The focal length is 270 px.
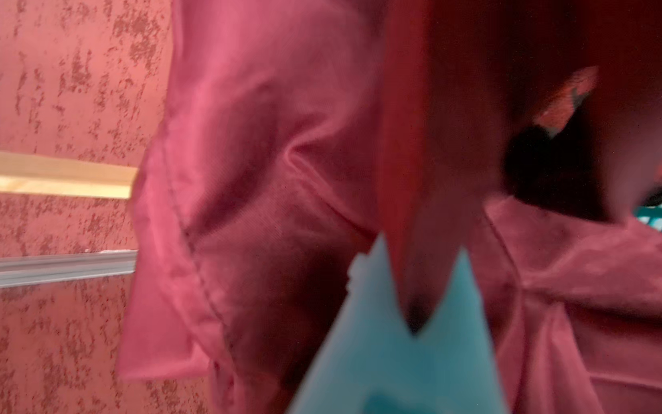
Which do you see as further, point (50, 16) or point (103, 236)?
point (103, 236)

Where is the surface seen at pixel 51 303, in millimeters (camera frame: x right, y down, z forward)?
(-500, 164, 504)

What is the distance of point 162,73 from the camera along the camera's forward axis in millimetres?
454

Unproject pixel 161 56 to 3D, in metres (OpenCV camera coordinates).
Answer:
(-0.264, -0.220, 0.438)

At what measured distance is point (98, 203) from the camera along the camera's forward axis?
0.525 meters

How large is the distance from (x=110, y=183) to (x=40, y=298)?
14.53 inches

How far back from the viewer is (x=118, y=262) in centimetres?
59.9

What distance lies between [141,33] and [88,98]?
12.2cm

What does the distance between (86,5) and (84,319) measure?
0.479 meters

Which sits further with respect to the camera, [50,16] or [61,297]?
[61,297]

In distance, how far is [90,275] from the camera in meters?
0.568

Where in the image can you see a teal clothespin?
[410, 380]

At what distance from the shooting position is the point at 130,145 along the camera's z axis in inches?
19.49

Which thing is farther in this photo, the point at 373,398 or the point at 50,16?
the point at 50,16

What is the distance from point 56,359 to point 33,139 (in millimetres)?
325

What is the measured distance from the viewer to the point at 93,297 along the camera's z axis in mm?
546

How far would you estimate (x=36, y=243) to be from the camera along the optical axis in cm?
50.8

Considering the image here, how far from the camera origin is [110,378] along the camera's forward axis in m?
0.465
